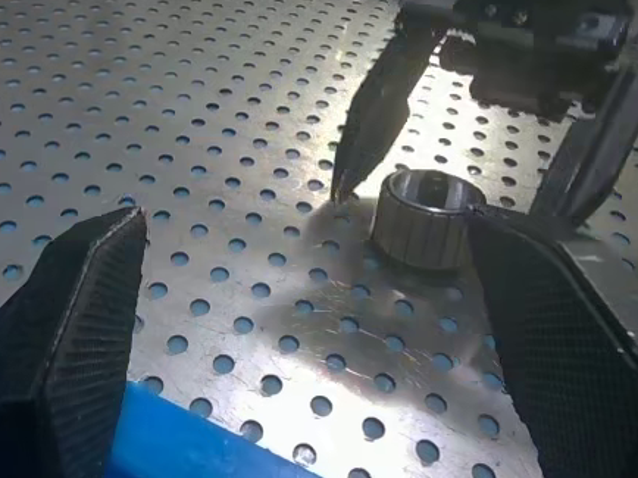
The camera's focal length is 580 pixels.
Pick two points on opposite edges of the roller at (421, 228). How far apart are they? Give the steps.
Real span ≈ 3.8 cm
Edges: (411, 267), (438, 171)
Apparent span = √((438 − 411)² + (267 − 171)²) = 100 px
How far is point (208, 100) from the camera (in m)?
0.281
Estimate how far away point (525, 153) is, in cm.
26.9
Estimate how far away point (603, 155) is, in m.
0.167
